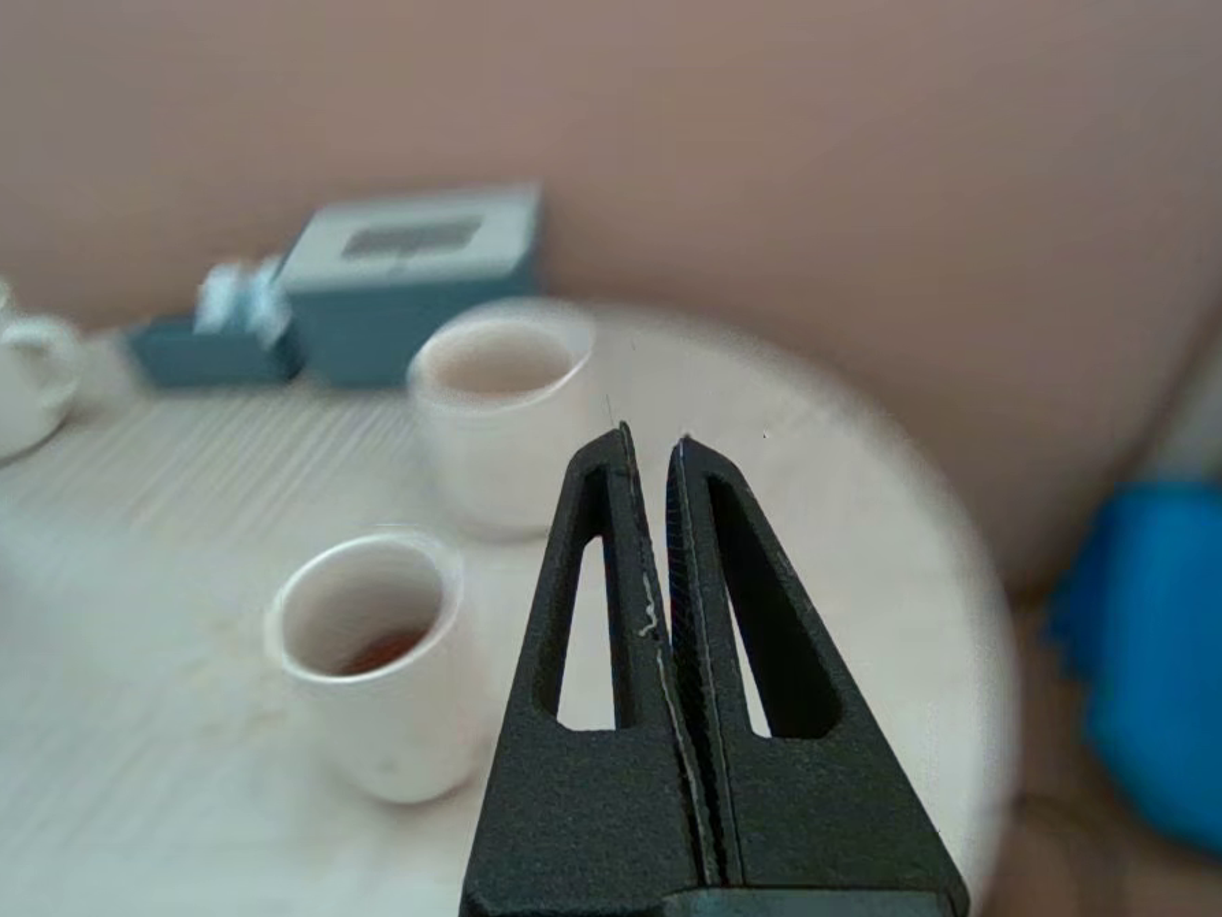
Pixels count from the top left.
1. Counting objects from the left edge of the photo, would the handle be counted before the white mug?
Yes
2. If you stood in front of the camera looking at it, would the handle be on your left?
No
